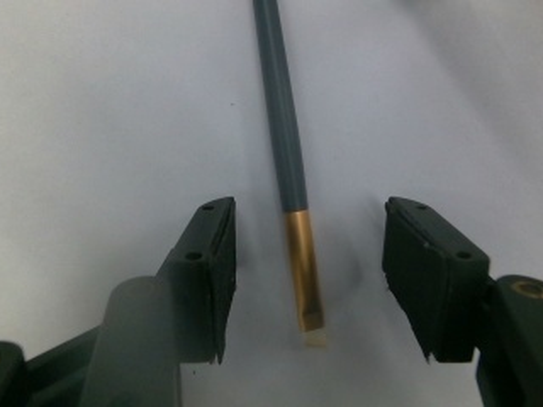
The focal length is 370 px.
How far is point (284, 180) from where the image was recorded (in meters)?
0.106

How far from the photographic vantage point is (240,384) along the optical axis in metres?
0.112

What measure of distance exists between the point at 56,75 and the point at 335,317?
10.6 cm

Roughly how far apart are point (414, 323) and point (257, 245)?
0.158 ft

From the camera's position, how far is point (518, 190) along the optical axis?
114 mm

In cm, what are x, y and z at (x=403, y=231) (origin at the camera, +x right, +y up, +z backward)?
(3.0, -0.6, -8.2)

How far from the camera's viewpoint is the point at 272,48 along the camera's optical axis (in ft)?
0.336

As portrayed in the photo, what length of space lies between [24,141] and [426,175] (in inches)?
4.60

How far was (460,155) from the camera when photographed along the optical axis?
0.367 ft

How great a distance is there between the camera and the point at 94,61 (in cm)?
10.3

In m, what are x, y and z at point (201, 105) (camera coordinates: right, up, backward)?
(-0.020, 0.028, -0.106)

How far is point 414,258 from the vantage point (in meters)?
0.078

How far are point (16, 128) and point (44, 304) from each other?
5.1cm

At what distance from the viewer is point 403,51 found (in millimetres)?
109

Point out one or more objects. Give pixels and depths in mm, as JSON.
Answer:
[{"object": "brush", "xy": [289, 161], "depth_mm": 105}]
